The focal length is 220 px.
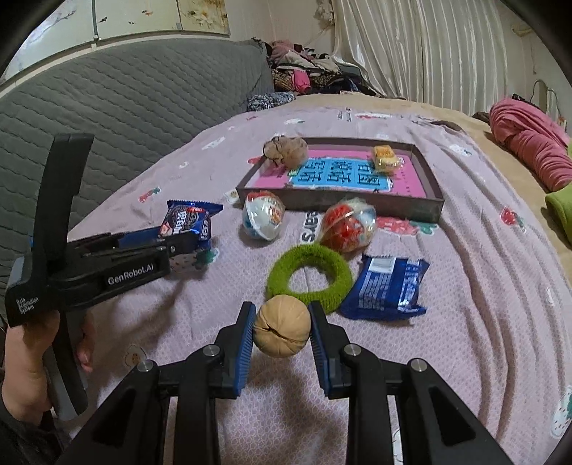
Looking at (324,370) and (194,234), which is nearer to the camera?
(324,370)

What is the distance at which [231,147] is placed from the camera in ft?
1.836

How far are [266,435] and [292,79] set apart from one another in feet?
6.438

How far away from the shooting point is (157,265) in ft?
0.421

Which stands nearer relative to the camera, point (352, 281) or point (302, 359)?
point (302, 359)

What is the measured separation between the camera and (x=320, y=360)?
0.235ft

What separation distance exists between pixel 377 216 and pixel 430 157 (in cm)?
26.5

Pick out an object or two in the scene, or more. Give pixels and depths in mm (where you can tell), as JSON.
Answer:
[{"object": "tan walnut", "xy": [281, 329], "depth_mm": 93}, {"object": "blue wrapped ball", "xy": [263, 215], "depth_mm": 251}, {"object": "green fuzzy ring", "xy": [308, 276]}, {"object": "grey quilted headboard", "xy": [122, 106], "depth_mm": 514}, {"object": "shallow box", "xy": [339, 199]}, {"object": "red wrapped ball", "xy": [348, 224], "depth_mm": 205}]

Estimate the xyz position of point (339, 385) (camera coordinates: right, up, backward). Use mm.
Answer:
(17, -48, -58)

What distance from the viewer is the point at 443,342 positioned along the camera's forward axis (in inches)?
5.08

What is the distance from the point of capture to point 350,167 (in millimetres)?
389

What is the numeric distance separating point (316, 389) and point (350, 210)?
162 mm

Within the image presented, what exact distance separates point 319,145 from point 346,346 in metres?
0.465

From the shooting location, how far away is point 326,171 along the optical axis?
38.8cm

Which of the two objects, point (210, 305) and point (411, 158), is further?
point (411, 158)

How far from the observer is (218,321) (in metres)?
0.180

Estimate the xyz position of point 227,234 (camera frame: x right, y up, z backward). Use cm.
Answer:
(-7.7, -0.2, -28.7)

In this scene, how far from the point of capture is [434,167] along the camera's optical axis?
357mm
